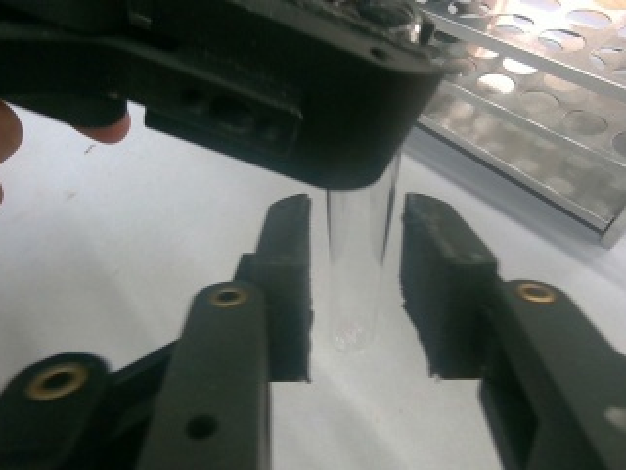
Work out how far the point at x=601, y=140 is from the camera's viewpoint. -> approx. 17.8cm
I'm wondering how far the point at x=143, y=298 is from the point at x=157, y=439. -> approx. 16.5cm
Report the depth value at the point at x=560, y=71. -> approx. 16.9cm
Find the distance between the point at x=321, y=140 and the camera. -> approx. 6.2cm
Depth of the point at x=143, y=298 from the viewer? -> approx. 20.0cm
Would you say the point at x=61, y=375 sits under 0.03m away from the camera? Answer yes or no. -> no
